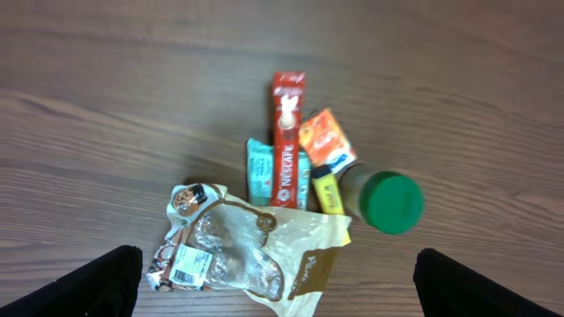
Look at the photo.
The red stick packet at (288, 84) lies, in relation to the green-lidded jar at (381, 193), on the left side of it in the image.
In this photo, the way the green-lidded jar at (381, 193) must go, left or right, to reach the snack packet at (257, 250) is left.
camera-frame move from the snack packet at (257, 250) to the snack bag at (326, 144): 81 mm to the right, 123 mm up and 11 mm forward
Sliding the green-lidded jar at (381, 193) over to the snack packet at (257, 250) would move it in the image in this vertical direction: down.
